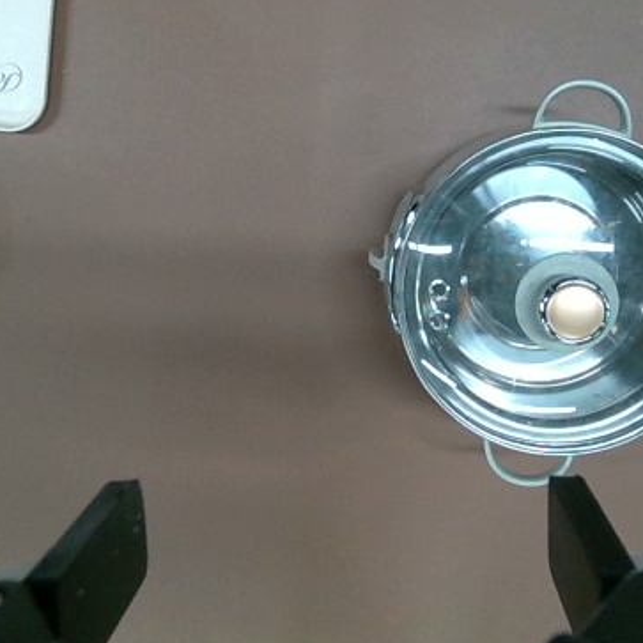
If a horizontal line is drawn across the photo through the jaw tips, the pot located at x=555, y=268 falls above it.
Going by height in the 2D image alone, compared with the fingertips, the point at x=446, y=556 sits lower.
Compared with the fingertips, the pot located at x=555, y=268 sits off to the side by 12.2 centimetres right.
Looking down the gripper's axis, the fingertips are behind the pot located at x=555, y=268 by 29.4 centimetres.
